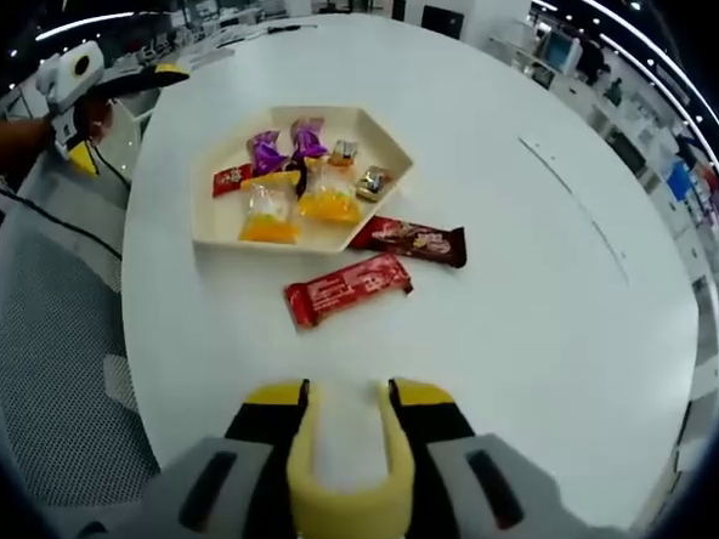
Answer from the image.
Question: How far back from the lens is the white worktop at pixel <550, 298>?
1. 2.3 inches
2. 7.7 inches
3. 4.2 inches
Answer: 2. 7.7 inches

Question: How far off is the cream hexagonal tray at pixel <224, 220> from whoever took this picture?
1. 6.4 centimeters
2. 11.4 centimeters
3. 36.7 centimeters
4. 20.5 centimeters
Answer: 4. 20.5 centimeters

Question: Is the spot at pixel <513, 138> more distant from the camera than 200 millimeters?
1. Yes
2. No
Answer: 1. Yes

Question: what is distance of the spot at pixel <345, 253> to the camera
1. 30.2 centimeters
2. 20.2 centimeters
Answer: 2. 20.2 centimeters

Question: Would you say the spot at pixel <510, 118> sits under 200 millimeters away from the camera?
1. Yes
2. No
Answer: 2. No

